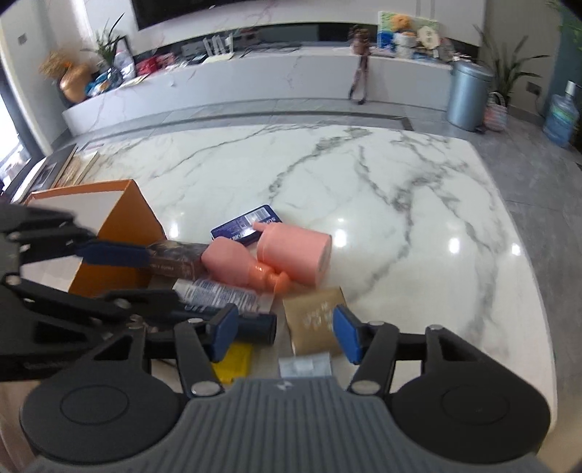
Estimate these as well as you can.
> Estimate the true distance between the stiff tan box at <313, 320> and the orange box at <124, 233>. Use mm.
approximately 226 millimeters
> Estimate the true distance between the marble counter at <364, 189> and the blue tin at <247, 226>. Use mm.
approximately 182 millimeters
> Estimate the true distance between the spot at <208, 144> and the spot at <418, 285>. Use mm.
approximately 465 millimeters
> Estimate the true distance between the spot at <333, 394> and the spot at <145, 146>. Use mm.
approximately 678 millimeters
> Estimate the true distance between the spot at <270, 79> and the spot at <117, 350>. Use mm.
approximately 1727 millimeters
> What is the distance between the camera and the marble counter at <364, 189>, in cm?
approximately 39.4 centimeters
